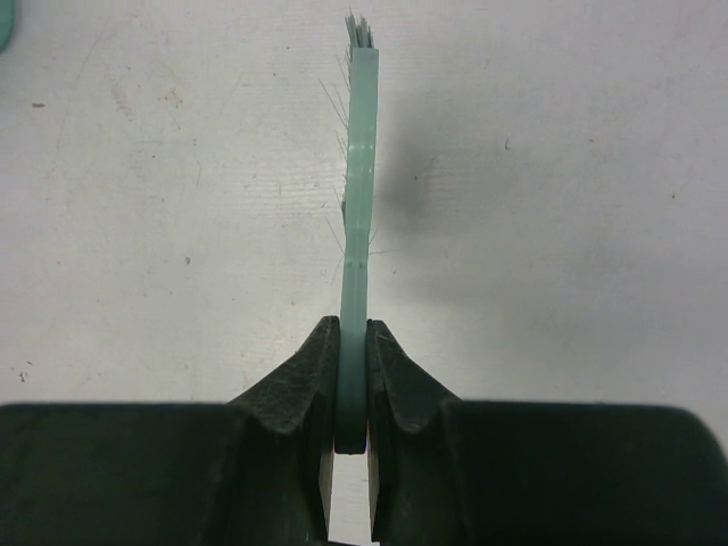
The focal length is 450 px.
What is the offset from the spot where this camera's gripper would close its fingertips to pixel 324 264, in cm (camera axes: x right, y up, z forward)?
(-2.5, 2.4, 18.7)

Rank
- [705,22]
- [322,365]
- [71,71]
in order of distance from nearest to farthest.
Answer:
[322,365], [705,22], [71,71]

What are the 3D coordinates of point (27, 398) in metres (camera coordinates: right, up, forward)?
(-0.301, -0.115, 0.399)

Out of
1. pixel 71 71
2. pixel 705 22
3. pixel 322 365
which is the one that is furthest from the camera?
pixel 71 71

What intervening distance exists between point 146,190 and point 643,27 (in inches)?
14.69

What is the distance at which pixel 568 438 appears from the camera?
3.3cm

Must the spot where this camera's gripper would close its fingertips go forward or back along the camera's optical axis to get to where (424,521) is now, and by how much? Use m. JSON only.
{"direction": "back", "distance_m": 0.099}

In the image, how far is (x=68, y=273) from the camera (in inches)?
14.92

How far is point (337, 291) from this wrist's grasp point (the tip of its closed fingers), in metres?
0.19

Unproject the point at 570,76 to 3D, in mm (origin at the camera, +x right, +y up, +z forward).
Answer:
(138, 129, 294)

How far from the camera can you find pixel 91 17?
35.3cm

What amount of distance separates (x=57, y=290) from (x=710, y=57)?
51.5cm

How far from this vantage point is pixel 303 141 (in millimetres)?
331

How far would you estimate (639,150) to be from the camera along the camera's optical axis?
0.29 meters

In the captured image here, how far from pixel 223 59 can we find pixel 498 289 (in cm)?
26.6

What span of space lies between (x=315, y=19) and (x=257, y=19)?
4.5 centimetres

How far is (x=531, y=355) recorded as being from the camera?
31.5cm

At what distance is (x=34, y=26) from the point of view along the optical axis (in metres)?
0.36

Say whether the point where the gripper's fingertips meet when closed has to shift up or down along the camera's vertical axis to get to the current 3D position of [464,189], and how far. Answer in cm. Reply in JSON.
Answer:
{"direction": "up", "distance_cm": 7.6}

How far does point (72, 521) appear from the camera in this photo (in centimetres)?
2.9

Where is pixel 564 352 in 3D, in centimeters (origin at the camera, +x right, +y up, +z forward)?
(14.2, -5.6, 31.1)

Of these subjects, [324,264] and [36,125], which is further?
[36,125]

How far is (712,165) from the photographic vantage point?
284 mm

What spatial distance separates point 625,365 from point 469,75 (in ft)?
0.74

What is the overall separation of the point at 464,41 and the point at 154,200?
0.863 feet

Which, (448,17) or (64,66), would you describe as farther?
(64,66)

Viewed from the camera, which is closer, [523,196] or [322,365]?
[322,365]
